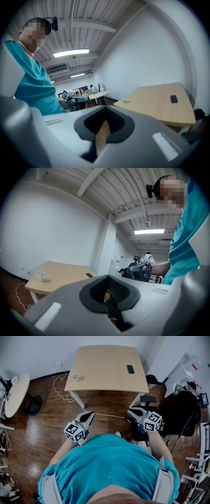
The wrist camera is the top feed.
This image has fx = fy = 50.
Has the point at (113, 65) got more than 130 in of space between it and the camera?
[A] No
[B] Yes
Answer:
[A]
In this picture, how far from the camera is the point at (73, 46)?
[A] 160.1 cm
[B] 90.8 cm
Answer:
[A]
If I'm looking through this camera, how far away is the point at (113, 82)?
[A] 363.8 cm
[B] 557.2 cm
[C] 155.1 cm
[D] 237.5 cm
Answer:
[D]
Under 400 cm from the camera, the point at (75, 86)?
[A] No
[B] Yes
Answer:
[A]
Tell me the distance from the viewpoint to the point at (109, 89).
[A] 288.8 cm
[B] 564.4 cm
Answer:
[A]
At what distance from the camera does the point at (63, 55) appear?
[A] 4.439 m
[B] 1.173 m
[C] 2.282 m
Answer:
[B]
